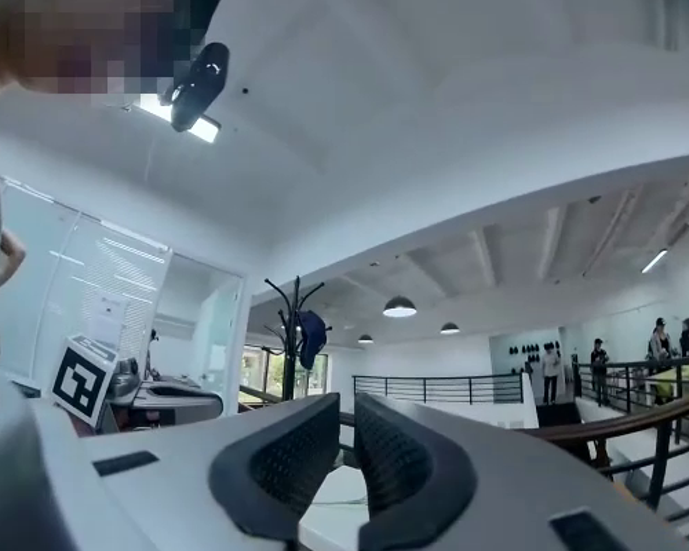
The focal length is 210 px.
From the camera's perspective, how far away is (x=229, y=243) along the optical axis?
252.2 cm

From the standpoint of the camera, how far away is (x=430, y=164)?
138.1 centimetres

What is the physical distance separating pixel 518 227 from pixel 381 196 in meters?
3.02

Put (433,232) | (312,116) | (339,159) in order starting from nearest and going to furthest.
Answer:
(433,232) < (312,116) < (339,159)

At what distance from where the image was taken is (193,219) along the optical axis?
224.9 cm

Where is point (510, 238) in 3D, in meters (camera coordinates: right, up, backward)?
(3.050, 0.735, -3.216)

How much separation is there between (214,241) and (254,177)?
99.2cm

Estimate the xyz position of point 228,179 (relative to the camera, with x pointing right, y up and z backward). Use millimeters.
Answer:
(-1549, 1302, -2486)

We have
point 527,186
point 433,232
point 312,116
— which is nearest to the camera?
point 527,186

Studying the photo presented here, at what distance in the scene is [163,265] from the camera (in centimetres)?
188.2

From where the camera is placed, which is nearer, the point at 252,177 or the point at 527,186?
the point at 527,186

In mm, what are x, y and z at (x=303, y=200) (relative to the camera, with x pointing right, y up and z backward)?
(-513, 954, -2557)

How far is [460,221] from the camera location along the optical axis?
1.14m

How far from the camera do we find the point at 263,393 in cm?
192.9

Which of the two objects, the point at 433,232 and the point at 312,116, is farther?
the point at 312,116

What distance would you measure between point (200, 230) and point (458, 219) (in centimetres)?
271.4

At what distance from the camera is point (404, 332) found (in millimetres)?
6142

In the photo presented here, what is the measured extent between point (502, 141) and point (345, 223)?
134.3 cm

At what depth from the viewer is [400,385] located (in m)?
6.00

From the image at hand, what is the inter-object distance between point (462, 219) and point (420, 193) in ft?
1.21

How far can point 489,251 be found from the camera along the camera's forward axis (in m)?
3.65

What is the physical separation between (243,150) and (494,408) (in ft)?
24.39

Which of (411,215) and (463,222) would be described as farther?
(411,215)
